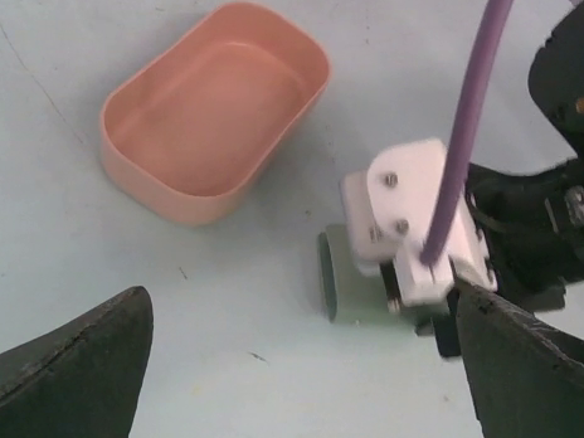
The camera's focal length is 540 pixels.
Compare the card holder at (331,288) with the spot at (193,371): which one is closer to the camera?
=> spot at (193,371)
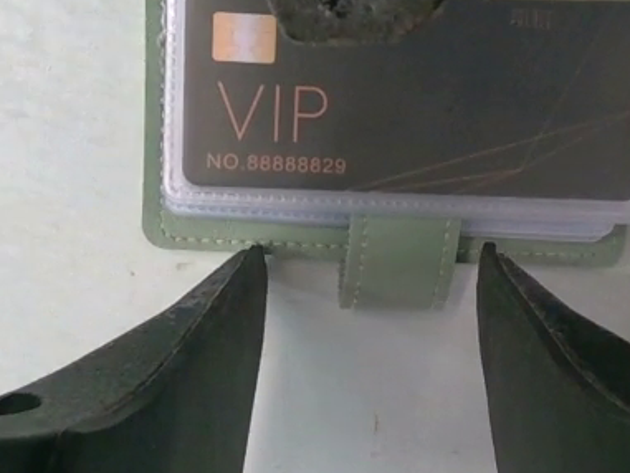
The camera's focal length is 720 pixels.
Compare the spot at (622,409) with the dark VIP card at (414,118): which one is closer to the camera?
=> spot at (622,409)
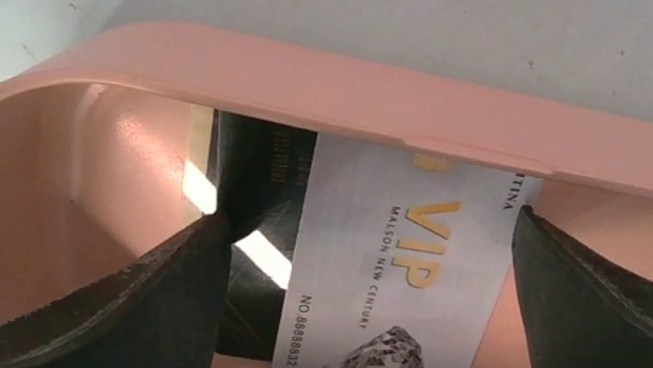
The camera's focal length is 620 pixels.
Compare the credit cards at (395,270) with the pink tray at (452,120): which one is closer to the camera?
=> pink tray
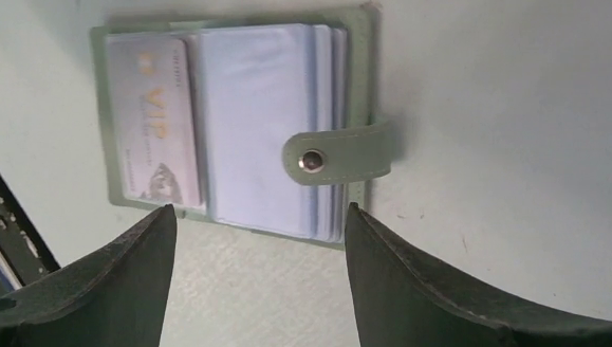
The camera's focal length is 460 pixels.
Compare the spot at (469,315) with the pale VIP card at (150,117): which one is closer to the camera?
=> spot at (469,315)
